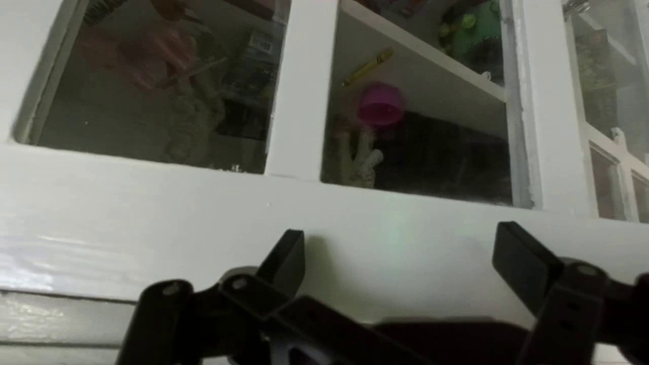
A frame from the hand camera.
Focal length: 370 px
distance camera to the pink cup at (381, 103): 478 mm
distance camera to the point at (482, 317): 164 mm
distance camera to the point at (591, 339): 80 mm
